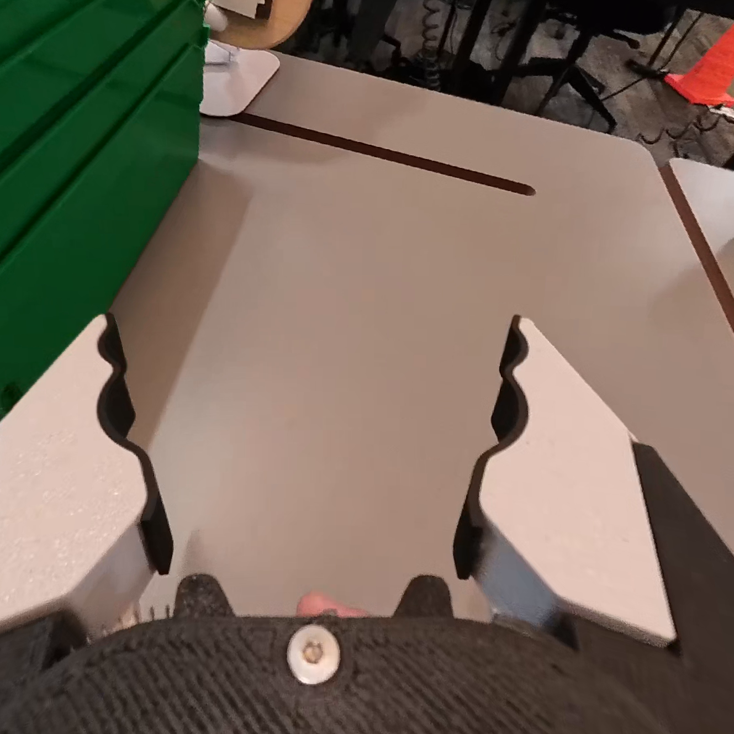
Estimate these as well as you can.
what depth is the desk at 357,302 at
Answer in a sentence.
The camera is 32.5 centimeters from the desk at 357,302.
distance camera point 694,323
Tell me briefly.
Close to 39.8 centimeters.
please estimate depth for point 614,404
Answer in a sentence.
That's 33.0 centimeters.
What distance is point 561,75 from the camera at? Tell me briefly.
Depth: 213.2 centimeters.
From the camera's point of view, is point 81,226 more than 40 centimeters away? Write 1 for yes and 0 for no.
0
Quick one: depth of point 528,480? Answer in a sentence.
It's roughly 8.0 centimeters from the lens.
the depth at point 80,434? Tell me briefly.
Around 7.7 centimeters.
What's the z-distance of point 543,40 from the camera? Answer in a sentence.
It's roughly 281.3 centimeters from the lens.
